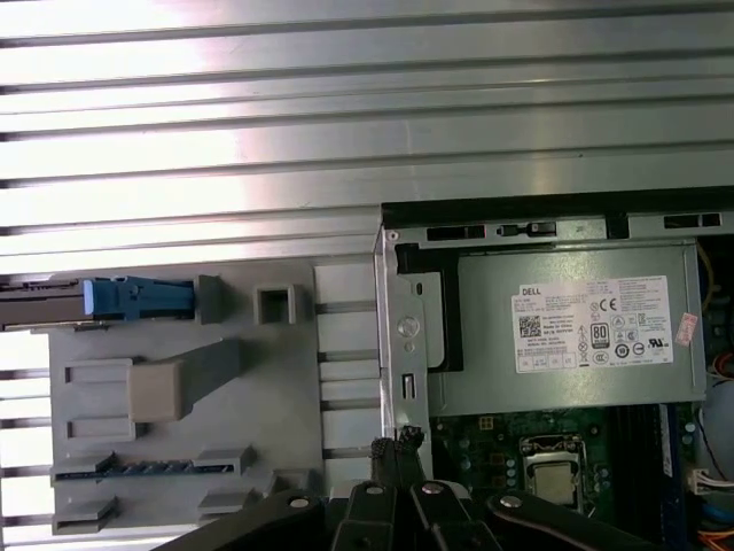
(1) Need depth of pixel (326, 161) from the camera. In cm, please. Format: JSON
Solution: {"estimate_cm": 37.8}
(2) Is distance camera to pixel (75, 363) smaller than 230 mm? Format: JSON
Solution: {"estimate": false}
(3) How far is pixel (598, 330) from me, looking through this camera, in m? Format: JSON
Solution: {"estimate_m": 0.217}
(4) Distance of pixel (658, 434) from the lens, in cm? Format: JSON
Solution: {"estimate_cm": 34.0}
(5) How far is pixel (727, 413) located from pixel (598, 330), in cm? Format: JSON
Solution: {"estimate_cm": 24.3}
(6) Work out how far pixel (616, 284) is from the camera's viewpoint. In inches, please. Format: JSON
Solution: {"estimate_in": 8.6}
